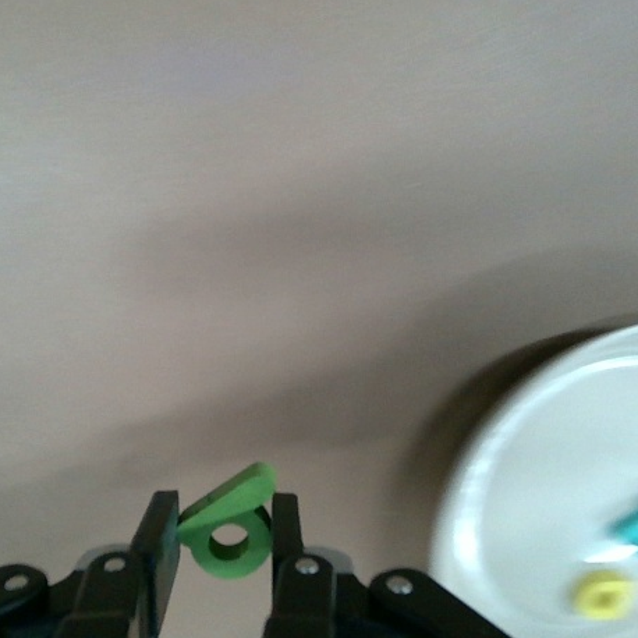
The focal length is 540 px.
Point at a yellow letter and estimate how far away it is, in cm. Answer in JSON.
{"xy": [605, 594], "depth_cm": 26.6}
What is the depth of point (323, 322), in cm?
22.7
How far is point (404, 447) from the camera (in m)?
0.244
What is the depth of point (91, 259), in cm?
21.2
